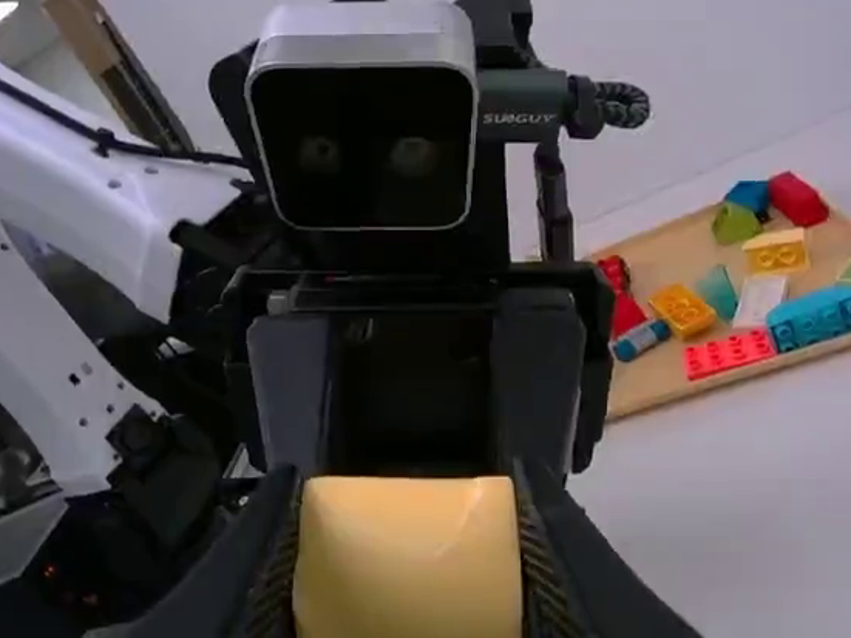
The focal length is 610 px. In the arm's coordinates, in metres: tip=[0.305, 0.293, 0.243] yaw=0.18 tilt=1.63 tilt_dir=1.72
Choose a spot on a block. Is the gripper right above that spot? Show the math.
Block: pixel (410, 563)
Spot straight below the gripper: (415, 496)
Gap right in the picture ≈ -0.001 m
Gap up in the picture ≈ -0.012 m
Picture right, in the arm's axes = (cos(yaw), sin(yaw)) = (cos(0.18), sin(0.18)) = (0.984, 0.179)
Picture up, in the arm's axes = (-sin(yaw), cos(yaw)) = (-0.179, 0.984)
Move = gap right × picture right + gap up × picture up = -0.001 × (0.984, 0.179) + (-0.012) × (-0.179, 0.984) = (0.001, -0.012) m
Target = tip + move = (0.305, 0.293) + (0.001, -0.012) = (0.306, 0.281) m
Distance to move = √(0.001² + (-0.012)²) = 0.012 m
Lined up (within 0.02 m)? 0.012 < 0.02, so yes
